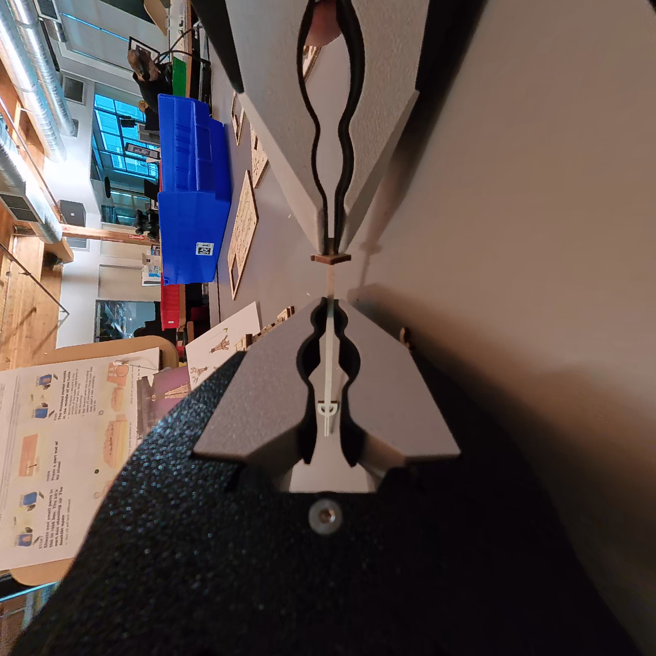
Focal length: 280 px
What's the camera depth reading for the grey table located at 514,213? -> 3.1 in
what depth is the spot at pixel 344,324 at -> 4.5 in
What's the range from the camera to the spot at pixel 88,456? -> 16.7 in
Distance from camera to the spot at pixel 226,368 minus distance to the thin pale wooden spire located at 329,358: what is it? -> -2.4 in
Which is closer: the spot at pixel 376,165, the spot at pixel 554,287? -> the spot at pixel 554,287
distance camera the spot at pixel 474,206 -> 3.6 in
